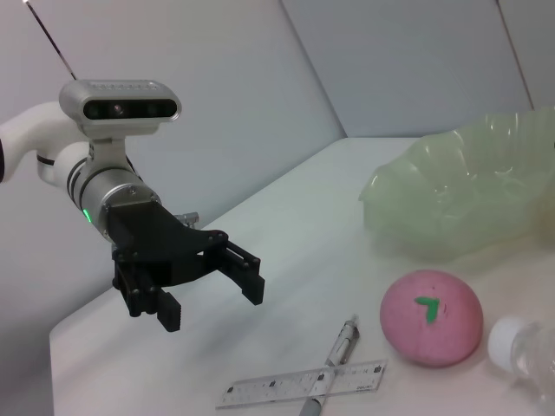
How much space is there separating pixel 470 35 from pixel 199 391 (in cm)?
48.3

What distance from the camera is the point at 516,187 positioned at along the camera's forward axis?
20.61 inches

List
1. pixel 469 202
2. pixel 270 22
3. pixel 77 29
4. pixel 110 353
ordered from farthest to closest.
pixel 270 22 → pixel 77 29 → pixel 110 353 → pixel 469 202

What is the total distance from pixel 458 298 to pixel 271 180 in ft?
2.071

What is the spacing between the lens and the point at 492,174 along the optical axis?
554mm

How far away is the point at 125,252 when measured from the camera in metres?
0.392

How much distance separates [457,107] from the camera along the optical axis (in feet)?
2.269

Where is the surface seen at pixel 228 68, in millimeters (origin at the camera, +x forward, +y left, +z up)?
(886, 92, 237)

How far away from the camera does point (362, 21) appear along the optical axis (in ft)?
2.456

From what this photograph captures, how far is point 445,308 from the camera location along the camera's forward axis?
345 mm

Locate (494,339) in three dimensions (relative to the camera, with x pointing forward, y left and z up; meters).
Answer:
(0.306, -0.122, -0.075)

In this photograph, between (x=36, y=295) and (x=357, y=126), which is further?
(x=357, y=126)

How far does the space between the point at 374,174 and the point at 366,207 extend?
66 millimetres

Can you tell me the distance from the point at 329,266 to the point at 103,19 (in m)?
0.533

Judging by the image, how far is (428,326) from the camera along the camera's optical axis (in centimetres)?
34.8

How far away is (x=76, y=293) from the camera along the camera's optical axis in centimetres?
84.0

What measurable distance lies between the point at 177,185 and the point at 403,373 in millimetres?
607

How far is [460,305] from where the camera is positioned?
346 mm

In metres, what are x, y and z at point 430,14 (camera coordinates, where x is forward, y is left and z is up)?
(0.639, -0.177, 0.236)

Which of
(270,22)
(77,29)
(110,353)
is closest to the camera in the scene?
(110,353)

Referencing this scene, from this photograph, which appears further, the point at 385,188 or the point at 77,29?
the point at 77,29

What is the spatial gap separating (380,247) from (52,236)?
52.9 centimetres

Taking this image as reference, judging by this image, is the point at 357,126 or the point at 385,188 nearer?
the point at 385,188
